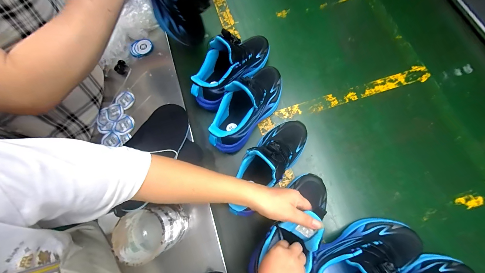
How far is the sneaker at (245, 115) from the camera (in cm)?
44.2
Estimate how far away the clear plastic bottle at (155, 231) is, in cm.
36.2
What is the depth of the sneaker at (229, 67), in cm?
47.9
